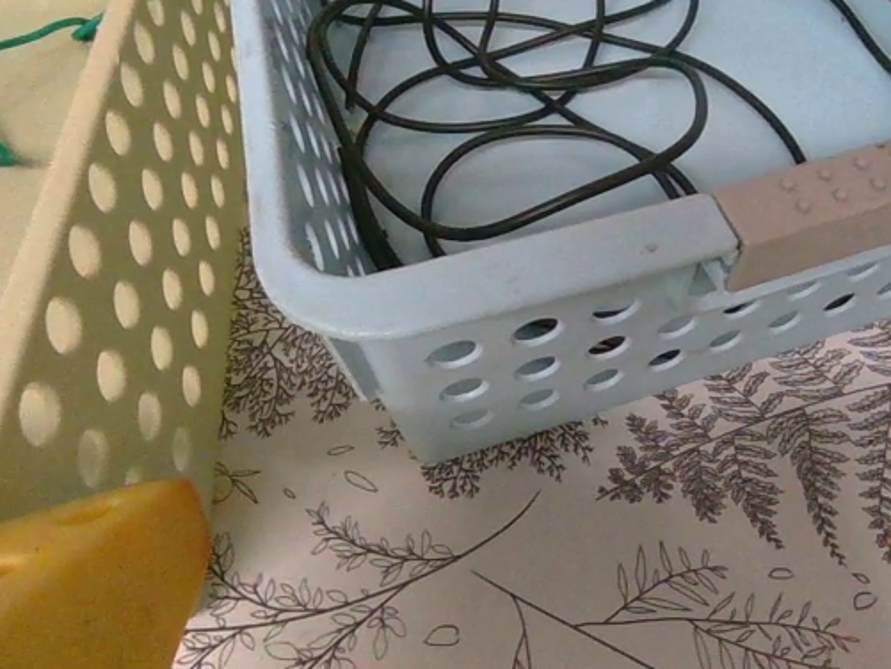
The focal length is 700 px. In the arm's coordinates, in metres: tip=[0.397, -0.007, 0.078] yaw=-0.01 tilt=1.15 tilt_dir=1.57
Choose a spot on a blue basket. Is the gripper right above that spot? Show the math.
Blue basket: at (500, 285)
Spot straight below the gripper: (559, 621)
Offset right in the image ~ -0.006 m
Offset up in the image ~ 0.024 m
Image right, in the arm's axes = (cos(yaw), sin(yaw)) = (cos(-0.01), sin(-0.01)) = (1.000, -0.010)
Image up, in the arm's axes = (-sin(yaw), cos(yaw)) = (0.010, 1.000)
Move = offset right * image right + offset up * image up = -0.006 * (1.000, -0.010) + 0.024 * (0.010, 1.000) = (-0.006, 0.024) m
Goal = tip + move = (0.397, -0.007) + (-0.006, 0.024) = (0.391, 0.017) m
Length of the move = sqrt((-0.006)**2 + 0.024**2) = 0.025 m
Lined up (within 0.02 m)? 0.025 >= 0.02, so no
